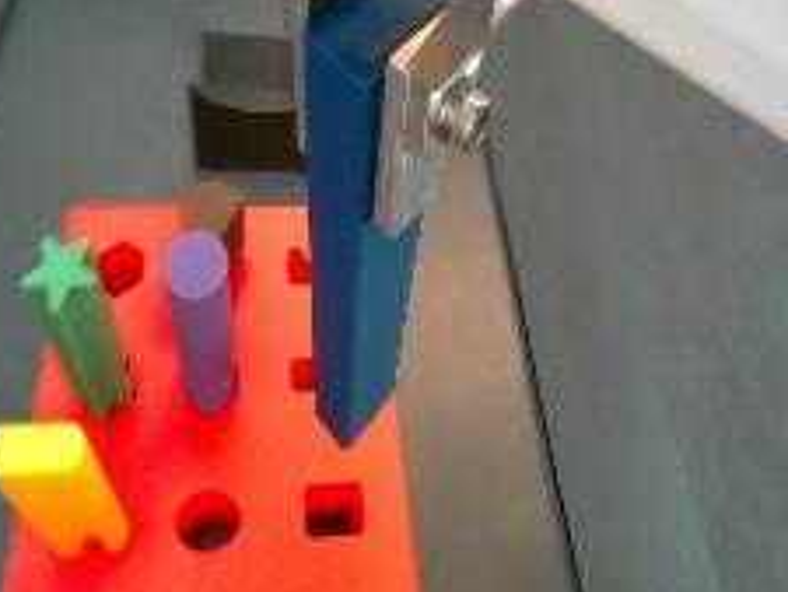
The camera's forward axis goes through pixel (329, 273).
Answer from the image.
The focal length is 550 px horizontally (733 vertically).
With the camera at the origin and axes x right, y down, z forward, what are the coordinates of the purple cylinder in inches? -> (-2.6, -0.1, 10.9)
